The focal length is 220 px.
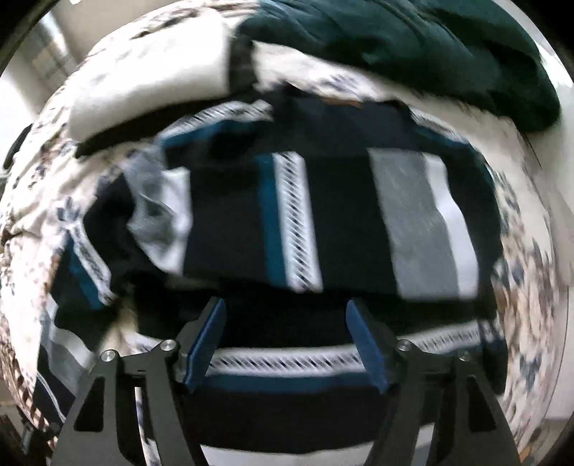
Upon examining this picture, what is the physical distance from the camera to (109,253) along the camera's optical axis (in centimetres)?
19.1

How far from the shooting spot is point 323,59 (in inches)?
12.33

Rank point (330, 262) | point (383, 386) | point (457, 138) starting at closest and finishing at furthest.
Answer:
point (383, 386) → point (330, 262) → point (457, 138)

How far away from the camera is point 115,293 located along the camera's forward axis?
7.24 inches

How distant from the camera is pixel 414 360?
0.198ft

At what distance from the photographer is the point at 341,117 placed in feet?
0.810

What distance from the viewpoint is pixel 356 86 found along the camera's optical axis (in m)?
0.295

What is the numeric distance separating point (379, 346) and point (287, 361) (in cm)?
13.0

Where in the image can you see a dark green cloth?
[413,47]

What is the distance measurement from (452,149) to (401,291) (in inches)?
9.15

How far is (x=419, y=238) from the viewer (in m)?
0.189

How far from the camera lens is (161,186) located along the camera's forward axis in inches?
8.40

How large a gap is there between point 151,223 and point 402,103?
0.385 meters

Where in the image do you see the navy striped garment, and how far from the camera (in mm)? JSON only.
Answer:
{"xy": [341, 215], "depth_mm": 198}

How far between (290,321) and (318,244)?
0.072 meters

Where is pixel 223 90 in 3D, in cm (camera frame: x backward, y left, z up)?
(-26.5, 9.2, 22.7)

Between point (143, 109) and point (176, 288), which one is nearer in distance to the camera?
point (176, 288)

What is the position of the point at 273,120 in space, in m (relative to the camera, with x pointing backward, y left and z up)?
(-0.239, 0.013, 0.148)
